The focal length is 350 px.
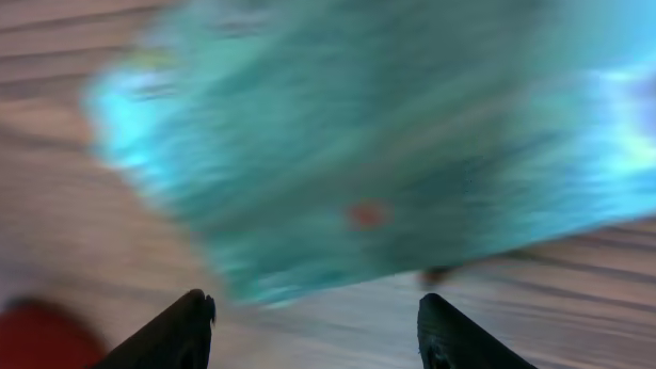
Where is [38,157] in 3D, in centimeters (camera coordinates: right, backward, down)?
(-9.5, -11.1, -0.9)

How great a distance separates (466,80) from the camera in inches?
2.68

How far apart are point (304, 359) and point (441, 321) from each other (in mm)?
73

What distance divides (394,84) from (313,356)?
106 millimetres

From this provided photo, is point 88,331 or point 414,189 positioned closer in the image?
point 414,189

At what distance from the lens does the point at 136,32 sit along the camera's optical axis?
85 mm

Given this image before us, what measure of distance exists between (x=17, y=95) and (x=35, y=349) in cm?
10.8

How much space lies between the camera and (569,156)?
3.05 inches

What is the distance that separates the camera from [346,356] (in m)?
0.126

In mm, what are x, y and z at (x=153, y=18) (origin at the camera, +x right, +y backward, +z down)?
(-42, -83, -40)

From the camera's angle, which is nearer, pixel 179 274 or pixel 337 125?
pixel 337 125

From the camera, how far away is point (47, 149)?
109mm

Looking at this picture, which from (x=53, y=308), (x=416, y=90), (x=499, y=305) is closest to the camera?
(x=416, y=90)

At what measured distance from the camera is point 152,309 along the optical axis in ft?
0.451

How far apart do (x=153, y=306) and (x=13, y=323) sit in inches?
2.73

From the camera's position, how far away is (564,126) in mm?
75

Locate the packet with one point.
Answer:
(370, 142)

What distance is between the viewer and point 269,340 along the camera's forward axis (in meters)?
0.131
